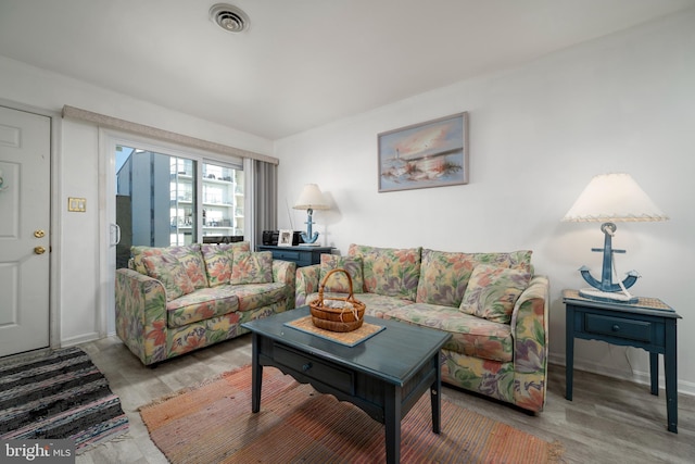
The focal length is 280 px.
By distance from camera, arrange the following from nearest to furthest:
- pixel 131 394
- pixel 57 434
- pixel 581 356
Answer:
pixel 57 434 < pixel 131 394 < pixel 581 356

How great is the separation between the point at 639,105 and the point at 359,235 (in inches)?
98.7

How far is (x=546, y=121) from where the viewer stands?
226 centimetres

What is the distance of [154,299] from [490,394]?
7.69 feet

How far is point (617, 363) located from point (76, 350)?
4.28 meters

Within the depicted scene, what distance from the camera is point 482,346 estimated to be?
1656 millimetres

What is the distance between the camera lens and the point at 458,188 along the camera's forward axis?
8.78 ft

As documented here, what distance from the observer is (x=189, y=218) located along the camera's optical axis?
3.49 metres

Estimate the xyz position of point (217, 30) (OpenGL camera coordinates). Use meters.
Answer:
(-0.89, 1.38, -1.94)

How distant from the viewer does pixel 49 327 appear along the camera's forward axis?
2471mm

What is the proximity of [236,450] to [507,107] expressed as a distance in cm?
303

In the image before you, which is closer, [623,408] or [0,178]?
[623,408]

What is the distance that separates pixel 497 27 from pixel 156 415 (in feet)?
10.5

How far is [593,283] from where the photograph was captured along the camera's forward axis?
73.1 inches

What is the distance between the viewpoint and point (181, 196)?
11.3 ft

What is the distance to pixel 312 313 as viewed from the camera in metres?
1.52

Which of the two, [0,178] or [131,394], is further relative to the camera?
[0,178]

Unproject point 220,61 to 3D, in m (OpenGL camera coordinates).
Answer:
(-1.02, 1.38, -2.29)

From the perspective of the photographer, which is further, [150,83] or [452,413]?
[150,83]

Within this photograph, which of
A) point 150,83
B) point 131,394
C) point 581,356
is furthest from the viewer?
point 150,83

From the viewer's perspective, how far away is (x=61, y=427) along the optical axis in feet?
4.76

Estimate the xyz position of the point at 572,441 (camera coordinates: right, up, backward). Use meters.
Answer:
(1.11, -1.03, -1.39)

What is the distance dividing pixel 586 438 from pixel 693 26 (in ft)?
8.46
